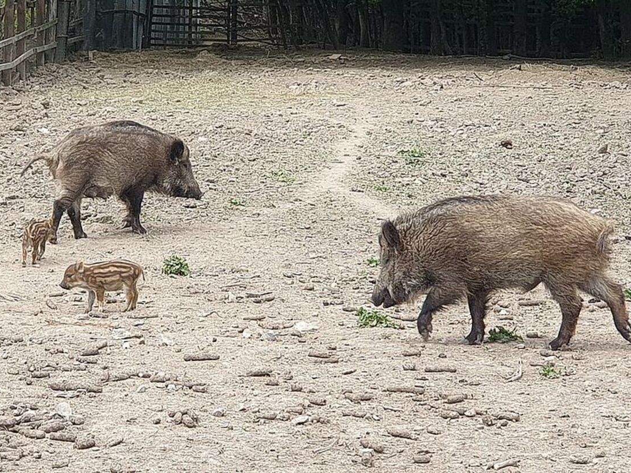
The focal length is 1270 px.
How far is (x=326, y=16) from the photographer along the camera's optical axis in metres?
29.8

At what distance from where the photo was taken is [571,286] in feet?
22.9

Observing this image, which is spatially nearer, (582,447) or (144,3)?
(582,447)

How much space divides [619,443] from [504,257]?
1.78m

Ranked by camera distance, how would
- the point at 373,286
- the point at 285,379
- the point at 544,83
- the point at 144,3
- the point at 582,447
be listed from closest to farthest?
the point at 582,447 < the point at 285,379 < the point at 373,286 < the point at 544,83 < the point at 144,3

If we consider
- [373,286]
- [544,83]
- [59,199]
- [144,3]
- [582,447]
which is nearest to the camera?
[582,447]

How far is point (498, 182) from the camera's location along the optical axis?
12860 millimetres

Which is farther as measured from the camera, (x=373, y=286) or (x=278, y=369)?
(x=373, y=286)

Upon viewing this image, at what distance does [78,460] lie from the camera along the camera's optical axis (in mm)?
5129

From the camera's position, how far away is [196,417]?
5.63m

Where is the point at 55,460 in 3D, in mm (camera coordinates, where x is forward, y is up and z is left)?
(5138, -905, 1053)

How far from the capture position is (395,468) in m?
5.14

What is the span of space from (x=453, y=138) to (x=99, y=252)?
258 inches

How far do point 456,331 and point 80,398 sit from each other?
262 centimetres

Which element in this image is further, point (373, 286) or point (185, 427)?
point (373, 286)

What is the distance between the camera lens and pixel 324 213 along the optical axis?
37.5 feet

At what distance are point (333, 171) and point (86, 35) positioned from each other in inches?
577

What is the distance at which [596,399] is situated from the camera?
5989mm

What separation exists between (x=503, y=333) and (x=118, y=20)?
22.1 metres

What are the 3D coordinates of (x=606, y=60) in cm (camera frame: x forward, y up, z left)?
(2492, 347, -574)

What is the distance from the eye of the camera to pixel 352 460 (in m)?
5.20

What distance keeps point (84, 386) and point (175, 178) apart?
503 cm

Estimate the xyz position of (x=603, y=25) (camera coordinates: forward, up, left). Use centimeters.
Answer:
(2556, 426, -581)
